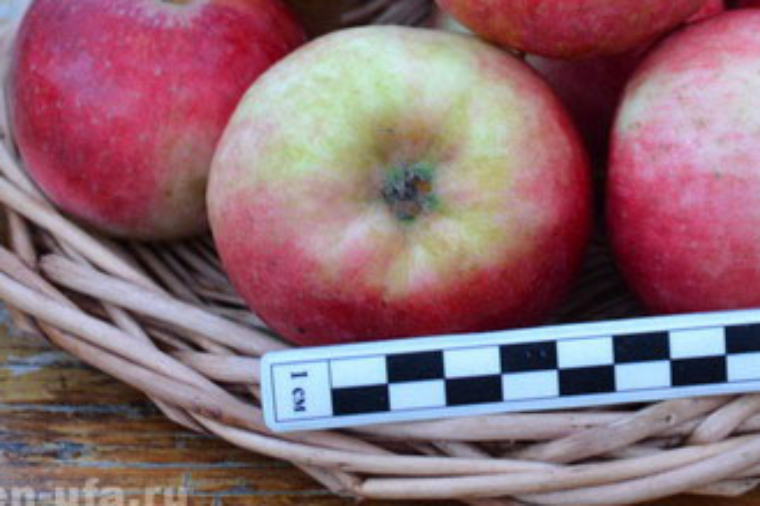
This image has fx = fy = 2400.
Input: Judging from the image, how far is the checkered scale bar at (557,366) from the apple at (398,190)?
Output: roughly 4.2 cm
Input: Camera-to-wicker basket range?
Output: roughly 41.5 cm
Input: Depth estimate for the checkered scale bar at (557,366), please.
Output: roughly 41.8 cm
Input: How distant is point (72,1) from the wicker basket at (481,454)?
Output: roughly 12.6 cm
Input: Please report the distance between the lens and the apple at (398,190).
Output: roughly 42.6 cm
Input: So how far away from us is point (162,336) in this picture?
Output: roughly 44.1 cm
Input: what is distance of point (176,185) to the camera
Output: roughly 46.3 cm
